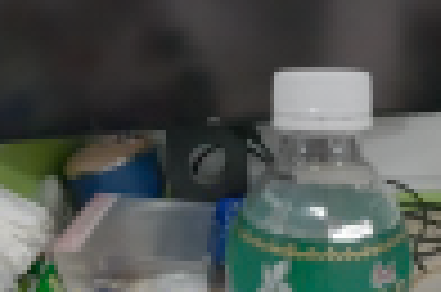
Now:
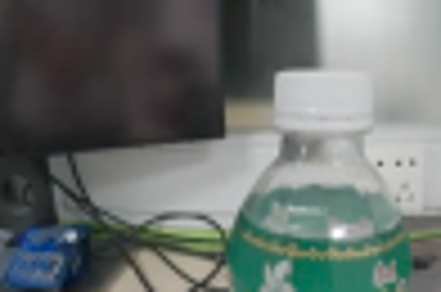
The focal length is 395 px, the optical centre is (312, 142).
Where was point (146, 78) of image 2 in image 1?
[390, 57]
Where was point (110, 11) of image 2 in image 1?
out of view
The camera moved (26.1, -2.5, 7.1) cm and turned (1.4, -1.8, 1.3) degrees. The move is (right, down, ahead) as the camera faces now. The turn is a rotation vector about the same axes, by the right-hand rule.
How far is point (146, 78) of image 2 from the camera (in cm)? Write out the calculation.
In image 1: (390, 57)
Lens distortion: too large to triangulate
Estimated depth ≈ 35.8 cm
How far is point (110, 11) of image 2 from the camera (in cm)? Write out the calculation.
In image 1: out of view, so can't triangulate
Estimated depth ≈ 33.1 cm
